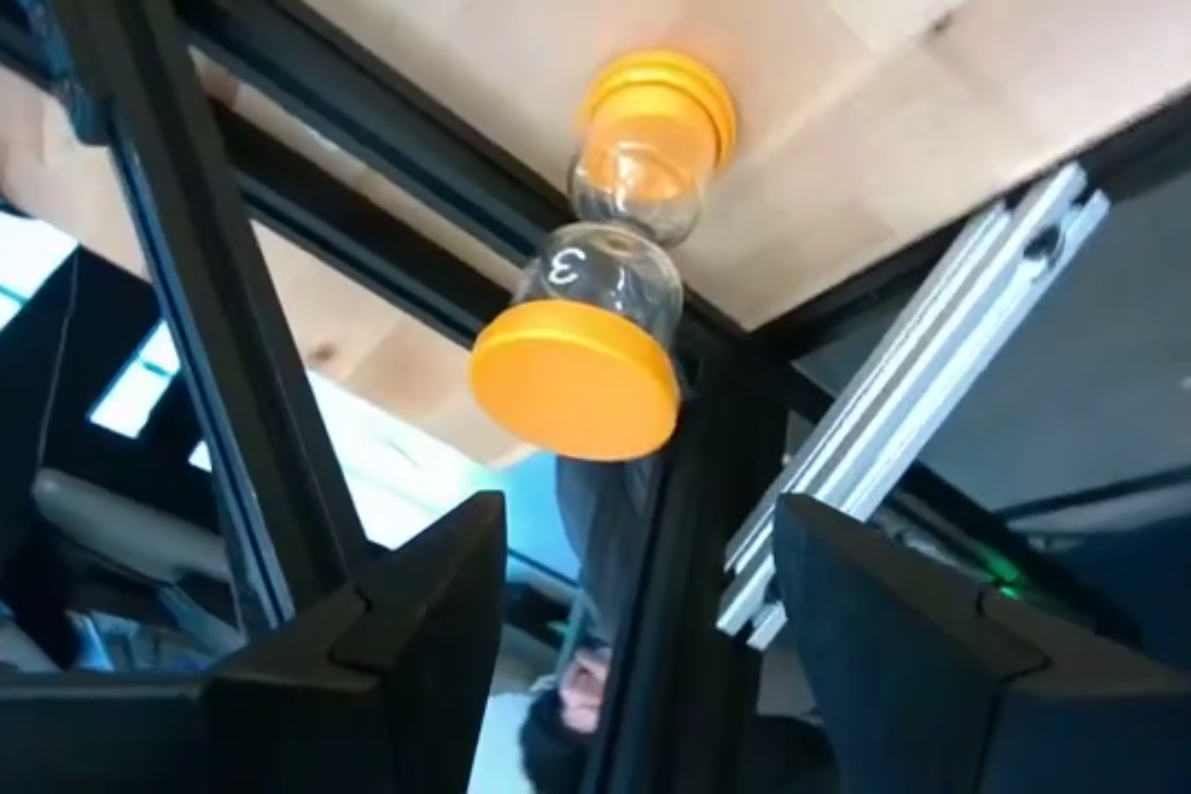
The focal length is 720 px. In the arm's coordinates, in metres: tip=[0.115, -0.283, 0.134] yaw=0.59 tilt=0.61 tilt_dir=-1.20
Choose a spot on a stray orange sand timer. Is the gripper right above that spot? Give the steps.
Stray orange sand timer: pixel (614, 265)
Where the gripper would land: (679, 107)
Error right in the image ~ -0.009 m
Error up in the image ~ -0.003 m
Image right, in the arm's axes = (cos(yaw), sin(yaw)) = (cos(0.59), sin(0.59)) = (0.831, 0.556)
Image up, in the arm's axes = (-sin(yaw), cos(yaw)) = (-0.556, 0.831)
Move = error right * image right + error up * image up = -0.009 * (0.831, 0.556) + (-0.003) * (-0.556, 0.831) = (-0.006, -0.007) m
Target = tip + move = (0.115, -0.283) + (-0.006, -0.007) = (0.109, -0.290) m
Length of the move = sqrt((-0.006)**2 + (-0.007)**2) = 0.009 m
Lined up (within 0.02 m)? 0.009 < 0.02, so yes
